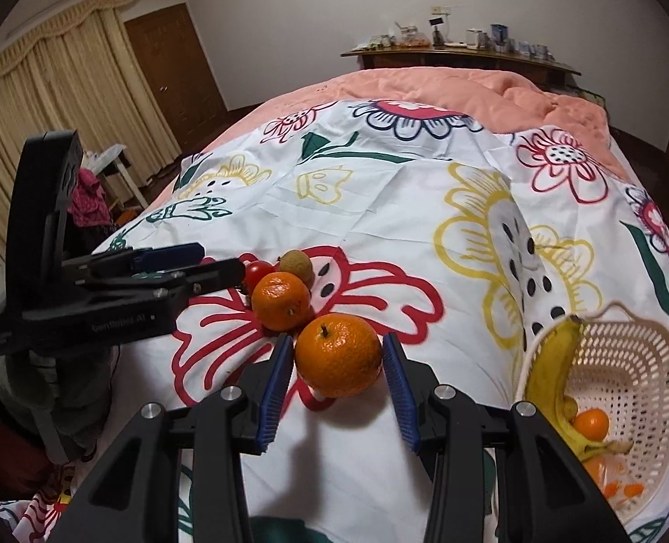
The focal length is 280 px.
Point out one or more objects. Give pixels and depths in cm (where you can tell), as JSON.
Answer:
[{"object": "mandarin", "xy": [338, 355], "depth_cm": 11.1}, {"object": "basket", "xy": [657, 378]}, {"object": "banana", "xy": [550, 378], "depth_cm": 13.7}]

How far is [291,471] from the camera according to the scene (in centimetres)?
11.0

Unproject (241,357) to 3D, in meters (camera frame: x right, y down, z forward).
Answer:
(-0.064, 0.060, 0.179)

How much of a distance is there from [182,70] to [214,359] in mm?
3884

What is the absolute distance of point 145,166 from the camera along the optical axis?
2.503 m

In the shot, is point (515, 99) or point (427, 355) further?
point (515, 99)

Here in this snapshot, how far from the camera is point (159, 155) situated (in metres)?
2.605

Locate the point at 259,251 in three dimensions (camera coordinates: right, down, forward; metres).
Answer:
(-0.065, -0.017, 0.237)

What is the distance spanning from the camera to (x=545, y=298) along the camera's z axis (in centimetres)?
22.9

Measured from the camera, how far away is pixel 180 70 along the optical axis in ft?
7.888

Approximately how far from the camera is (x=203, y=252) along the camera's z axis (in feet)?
0.702

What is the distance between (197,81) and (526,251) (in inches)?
158.22

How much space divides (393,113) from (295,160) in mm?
186

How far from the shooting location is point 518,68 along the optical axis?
51.55 inches

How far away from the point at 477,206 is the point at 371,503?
0.220 metres

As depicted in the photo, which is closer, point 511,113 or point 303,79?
point 511,113

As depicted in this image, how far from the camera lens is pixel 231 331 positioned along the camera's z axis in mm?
193

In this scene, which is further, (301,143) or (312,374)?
(301,143)
